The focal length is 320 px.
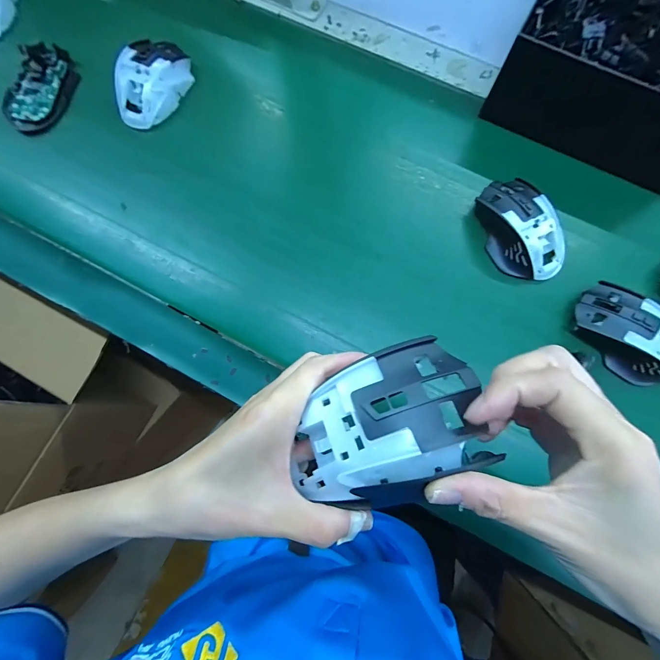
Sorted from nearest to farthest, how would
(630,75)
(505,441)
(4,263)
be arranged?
(505,441) → (630,75) → (4,263)

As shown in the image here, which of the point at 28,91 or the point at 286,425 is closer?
the point at 286,425

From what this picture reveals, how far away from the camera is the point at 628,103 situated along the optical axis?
322 millimetres

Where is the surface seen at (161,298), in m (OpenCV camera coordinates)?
(-0.180, -0.032, 0.350)

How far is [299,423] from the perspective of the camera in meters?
0.169

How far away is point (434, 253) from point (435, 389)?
10.10 inches

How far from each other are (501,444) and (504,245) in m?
0.231

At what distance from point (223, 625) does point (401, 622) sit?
4.68 inches

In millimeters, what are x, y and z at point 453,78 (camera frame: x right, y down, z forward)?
(154, -313, 412)

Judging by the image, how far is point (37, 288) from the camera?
13.68 inches

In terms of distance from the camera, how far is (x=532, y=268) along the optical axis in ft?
1.088

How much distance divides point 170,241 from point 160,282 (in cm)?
4.6

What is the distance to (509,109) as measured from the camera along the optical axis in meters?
0.365

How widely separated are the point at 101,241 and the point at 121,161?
0.099 meters

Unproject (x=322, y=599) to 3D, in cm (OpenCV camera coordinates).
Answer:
(-0.5, 19.2, 22.4)

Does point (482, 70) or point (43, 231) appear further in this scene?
point (482, 70)

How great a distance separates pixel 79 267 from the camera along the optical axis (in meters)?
0.352

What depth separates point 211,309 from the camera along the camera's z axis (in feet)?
1.136

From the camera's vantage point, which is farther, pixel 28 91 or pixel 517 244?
pixel 28 91

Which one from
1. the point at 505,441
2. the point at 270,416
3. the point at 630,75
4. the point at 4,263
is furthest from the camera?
the point at 4,263

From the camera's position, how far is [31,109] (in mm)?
386

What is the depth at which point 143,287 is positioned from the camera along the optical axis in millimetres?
353
